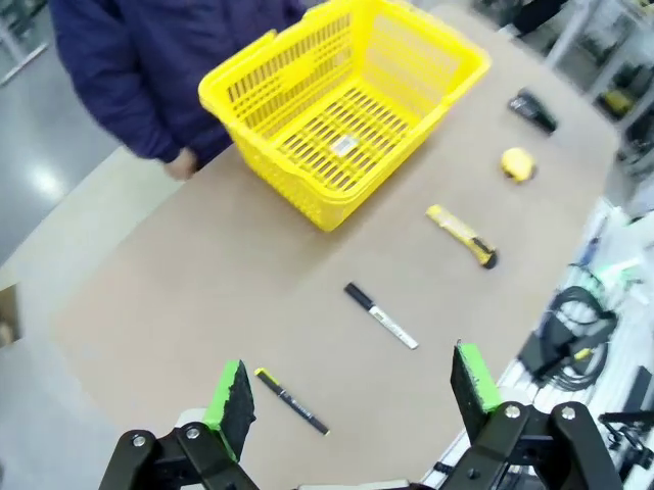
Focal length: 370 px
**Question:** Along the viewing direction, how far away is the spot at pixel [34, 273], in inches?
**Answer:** roughly 55.0 inches

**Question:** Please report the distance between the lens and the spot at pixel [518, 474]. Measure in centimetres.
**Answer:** roughly 54.7 centimetres

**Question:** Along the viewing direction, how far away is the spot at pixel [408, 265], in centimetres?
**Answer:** roughly 56.2 centimetres

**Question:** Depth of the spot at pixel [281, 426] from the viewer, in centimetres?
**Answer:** roughly 47.2 centimetres

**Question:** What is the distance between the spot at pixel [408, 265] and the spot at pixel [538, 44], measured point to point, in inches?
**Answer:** roughly 101.6 inches

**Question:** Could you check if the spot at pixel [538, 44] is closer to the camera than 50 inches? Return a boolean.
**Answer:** false

